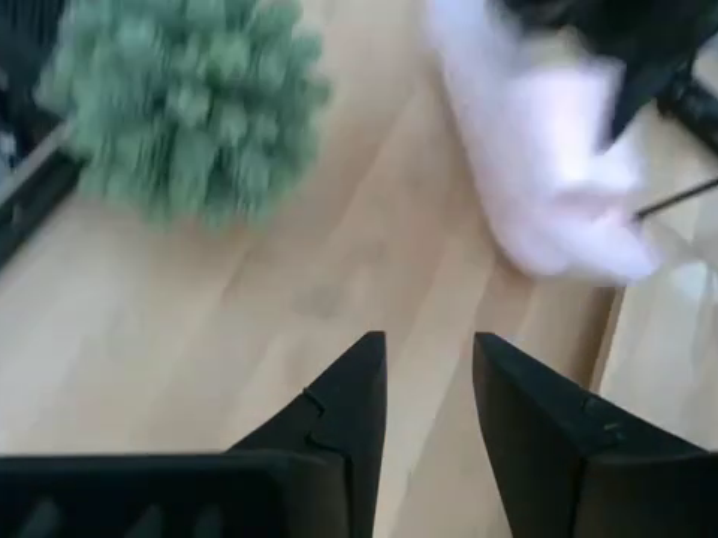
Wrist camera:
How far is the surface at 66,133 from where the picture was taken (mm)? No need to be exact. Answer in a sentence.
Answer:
The depth is 255 mm.
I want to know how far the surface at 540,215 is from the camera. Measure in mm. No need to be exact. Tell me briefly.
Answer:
Depth: 273 mm.
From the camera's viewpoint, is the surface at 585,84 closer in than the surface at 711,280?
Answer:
Yes.
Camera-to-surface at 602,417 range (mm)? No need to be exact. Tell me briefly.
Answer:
65 mm, roughly.
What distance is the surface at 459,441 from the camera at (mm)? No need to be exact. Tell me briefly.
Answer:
Looks like 379 mm.
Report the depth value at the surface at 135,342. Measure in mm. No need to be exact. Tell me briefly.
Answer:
About 317 mm.
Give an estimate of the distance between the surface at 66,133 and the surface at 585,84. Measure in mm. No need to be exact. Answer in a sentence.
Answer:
I'd say 271 mm.
